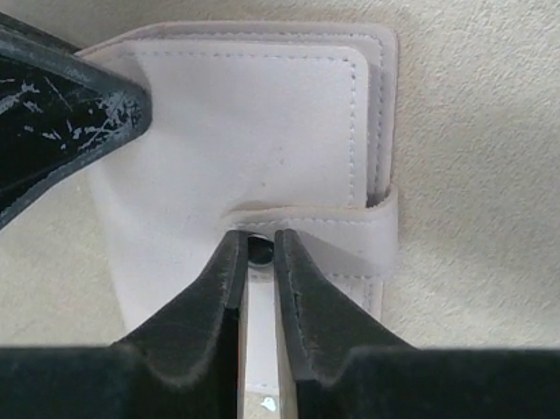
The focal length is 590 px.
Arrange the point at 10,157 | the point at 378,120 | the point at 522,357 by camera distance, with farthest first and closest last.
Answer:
the point at 378,120
the point at 10,157
the point at 522,357

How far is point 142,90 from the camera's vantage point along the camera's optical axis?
14.1 cm

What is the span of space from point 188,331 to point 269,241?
0.071m

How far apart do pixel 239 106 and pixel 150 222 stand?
46 mm

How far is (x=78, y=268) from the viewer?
0.199 metres

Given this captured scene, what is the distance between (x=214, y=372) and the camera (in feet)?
0.221

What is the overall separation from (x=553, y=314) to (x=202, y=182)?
101 millimetres

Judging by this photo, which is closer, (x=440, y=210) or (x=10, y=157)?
(x=10, y=157)

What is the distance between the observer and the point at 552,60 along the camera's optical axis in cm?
13.4

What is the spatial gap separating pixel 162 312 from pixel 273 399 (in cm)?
12.0

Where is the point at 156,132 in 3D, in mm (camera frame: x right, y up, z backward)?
(-31, 20, -148)

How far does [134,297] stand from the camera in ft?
0.598

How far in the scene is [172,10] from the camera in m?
0.151

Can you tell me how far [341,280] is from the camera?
0.155 m

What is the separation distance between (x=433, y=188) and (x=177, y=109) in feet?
0.225

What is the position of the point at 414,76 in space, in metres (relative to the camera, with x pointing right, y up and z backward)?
(0.033, 0.032, -0.143)

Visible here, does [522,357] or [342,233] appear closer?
[522,357]

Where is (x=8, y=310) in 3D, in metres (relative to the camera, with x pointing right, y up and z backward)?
(-0.100, -0.037, -0.217)

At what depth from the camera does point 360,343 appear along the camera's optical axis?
8.0 centimetres

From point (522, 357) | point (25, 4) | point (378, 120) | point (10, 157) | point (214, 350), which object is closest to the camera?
point (522, 357)

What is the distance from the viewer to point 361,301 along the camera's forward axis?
0.529 ft

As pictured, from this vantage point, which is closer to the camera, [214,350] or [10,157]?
[214,350]

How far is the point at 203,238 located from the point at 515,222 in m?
0.082
